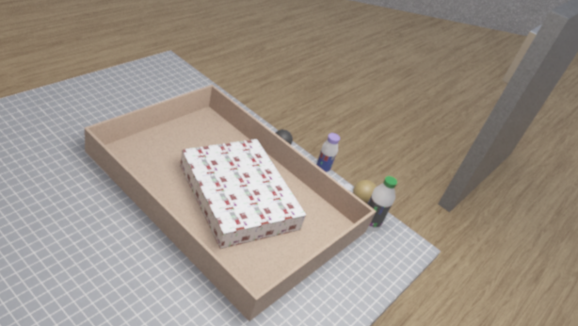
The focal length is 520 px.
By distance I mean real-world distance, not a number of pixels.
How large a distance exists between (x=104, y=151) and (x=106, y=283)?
1.070ft

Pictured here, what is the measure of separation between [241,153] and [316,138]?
1511 millimetres

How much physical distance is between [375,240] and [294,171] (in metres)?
0.276

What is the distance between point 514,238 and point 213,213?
6.247 feet

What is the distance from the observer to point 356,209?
126.8 centimetres

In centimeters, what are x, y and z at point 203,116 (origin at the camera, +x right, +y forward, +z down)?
(-24.5, 148.3, -13.4)

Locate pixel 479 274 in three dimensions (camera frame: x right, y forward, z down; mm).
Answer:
(838, 2309, 491)

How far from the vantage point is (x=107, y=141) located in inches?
51.19

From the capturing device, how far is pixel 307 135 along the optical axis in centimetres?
280.2

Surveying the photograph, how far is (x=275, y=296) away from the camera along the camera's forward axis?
1.047 metres

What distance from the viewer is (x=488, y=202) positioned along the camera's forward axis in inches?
107.04

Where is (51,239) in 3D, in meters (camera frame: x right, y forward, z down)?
(-0.489, 1.056, 0.158)

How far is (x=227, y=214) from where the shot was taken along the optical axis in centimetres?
114.4

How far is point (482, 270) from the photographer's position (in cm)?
233.1

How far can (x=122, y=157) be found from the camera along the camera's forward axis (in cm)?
128.0

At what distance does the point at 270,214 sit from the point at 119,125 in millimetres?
457

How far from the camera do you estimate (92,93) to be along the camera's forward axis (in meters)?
1.450
